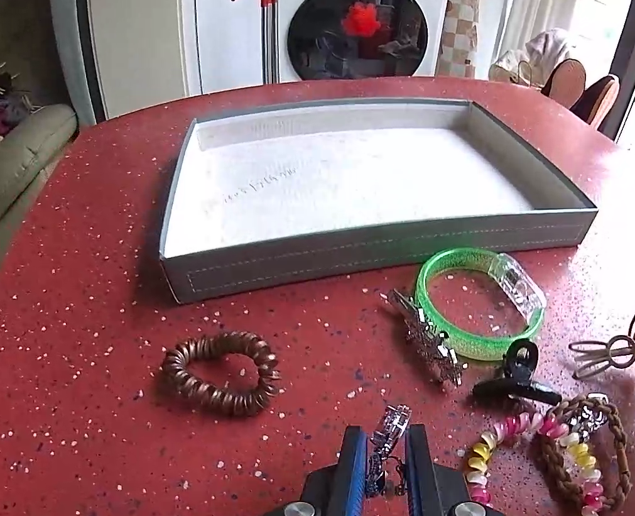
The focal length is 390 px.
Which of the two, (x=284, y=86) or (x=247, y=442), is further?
(x=284, y=86)

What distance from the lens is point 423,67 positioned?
1.331 m

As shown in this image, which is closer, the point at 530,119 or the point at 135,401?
the point at 135,401

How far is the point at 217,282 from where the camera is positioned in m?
0.211

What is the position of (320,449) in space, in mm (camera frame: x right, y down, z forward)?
(-1, 81, 151)

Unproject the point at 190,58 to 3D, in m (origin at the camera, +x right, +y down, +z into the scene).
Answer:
(-0.413, -0.633, 1.057)

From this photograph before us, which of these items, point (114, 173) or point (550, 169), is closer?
point (550, 169)

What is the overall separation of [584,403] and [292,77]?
1386 mm

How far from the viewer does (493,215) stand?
8.42 inches

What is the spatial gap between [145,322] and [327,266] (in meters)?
0.112

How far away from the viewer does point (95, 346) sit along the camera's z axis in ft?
0.658

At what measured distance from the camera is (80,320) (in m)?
0.217

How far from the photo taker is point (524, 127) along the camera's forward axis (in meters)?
0.431

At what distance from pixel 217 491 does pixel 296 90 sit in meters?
0.492

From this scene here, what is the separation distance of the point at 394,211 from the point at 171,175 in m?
0.208

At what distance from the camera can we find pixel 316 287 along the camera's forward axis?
223mm

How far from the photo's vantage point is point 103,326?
0.212 m

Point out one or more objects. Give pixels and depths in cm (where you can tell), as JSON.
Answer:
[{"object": "wire clip", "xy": [603, 357]}, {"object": "pastel spiral hair tie", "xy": [483, 461]}, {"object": "silver hair clip", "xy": [427, 342], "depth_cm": 17.9}, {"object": "brown braided bracelet", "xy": [618, 449]}, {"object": "red speckled table", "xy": [69, 411], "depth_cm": 17.0}, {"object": "brown bead bracelet", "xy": [220, 376]}]
